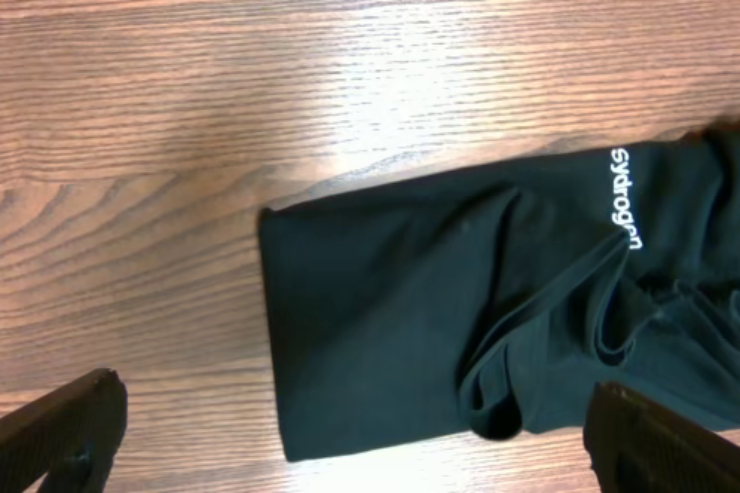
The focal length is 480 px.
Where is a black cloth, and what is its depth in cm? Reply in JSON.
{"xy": [480, 287], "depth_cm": 29.5}
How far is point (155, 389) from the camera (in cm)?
29.9
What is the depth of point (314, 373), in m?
0.294
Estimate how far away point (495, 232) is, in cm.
28.8
